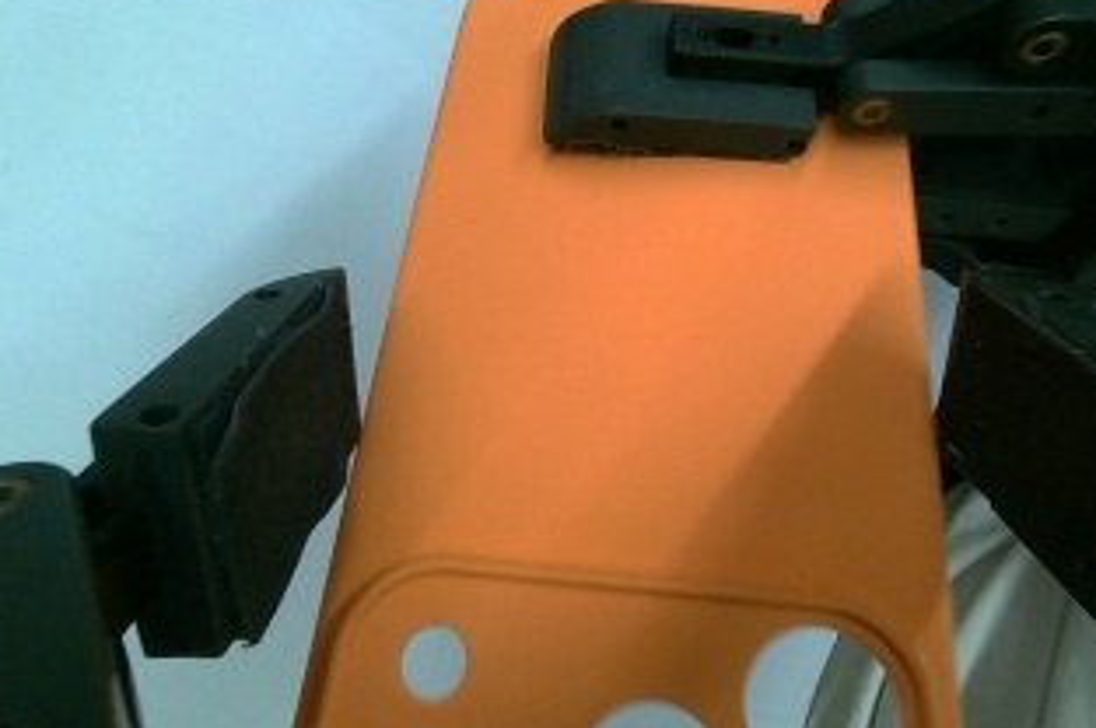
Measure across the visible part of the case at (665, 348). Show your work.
Real size ≈ 7.1 cm
Opposite edges: (386, 348), (926, 348)
Size in the image = 926 - 386 = 540 px
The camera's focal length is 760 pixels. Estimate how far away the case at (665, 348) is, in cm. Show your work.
Depth = focal length · real size / size in the image = 760 · 7.1 / 540 = 10.0 cm
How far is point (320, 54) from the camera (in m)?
0.239
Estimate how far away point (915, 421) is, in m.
0.092
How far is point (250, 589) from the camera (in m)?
0.074
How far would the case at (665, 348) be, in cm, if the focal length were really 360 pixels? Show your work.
Depth = focal length · real size / size in the image = 360 · 7.1 / 540 = 4.7 cm
